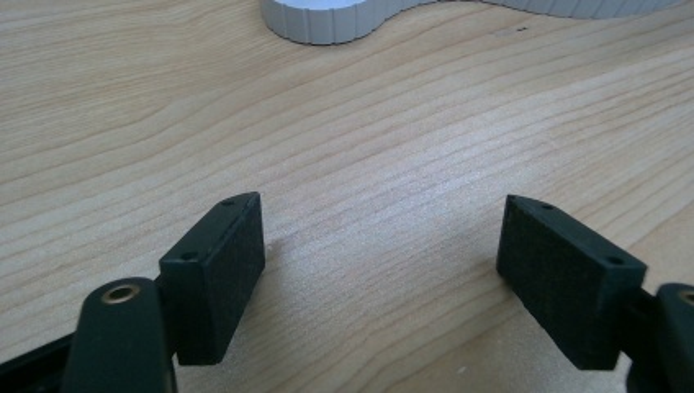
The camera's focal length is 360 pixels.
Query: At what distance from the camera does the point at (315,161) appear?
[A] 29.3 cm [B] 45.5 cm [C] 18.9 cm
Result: [C] 18.9 cm
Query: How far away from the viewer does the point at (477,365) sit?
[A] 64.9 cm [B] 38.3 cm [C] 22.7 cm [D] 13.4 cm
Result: [D] 13.4 cm
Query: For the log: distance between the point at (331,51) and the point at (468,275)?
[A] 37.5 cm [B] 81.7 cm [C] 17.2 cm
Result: [C] 17.2 cm
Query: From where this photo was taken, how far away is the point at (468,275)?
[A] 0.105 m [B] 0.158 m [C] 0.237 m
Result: [B] 0.158 m
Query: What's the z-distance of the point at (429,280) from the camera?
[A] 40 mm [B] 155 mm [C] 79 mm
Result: [B] 155 mm
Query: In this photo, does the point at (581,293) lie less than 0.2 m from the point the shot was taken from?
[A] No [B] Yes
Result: [B] Yes
